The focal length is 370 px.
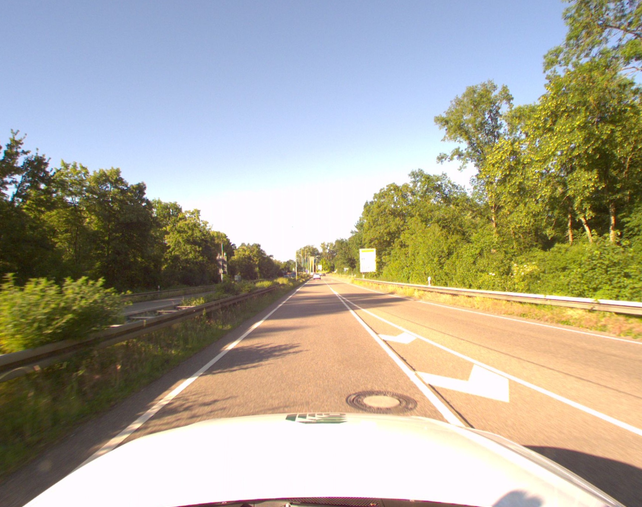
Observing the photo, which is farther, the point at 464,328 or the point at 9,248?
the point at 9,248

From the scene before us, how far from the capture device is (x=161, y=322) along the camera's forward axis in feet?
26.4

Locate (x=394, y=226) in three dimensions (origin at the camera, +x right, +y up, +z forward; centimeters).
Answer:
(919, 333, 4698)

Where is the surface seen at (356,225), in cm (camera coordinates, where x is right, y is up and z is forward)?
(685, 534, 7279)

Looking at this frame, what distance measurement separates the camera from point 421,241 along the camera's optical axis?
105 feet

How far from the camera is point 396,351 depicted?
722cm

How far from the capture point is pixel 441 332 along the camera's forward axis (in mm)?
9592

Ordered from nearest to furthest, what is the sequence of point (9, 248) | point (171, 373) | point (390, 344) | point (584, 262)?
point (171, 373)
point (390, 344)
point (584, 262)
point (9, 248)

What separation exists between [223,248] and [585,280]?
56293 mm

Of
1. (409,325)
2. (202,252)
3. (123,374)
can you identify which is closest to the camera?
(123,374)

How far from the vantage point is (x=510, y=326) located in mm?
10634

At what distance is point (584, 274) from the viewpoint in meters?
15.3

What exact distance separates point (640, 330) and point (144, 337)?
36.6ft

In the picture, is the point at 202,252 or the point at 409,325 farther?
the point at 202,252

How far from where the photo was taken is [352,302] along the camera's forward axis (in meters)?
19.7

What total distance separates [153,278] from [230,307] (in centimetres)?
3058

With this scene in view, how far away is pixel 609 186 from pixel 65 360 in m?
40.0

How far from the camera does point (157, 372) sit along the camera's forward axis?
5.71 m

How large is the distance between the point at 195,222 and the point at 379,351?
59.5 m

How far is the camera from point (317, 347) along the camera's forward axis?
7.75 m

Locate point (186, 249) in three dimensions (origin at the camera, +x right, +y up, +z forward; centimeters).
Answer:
(-1969, 46, 5302)

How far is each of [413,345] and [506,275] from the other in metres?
16.6

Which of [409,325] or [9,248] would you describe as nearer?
[409,325]
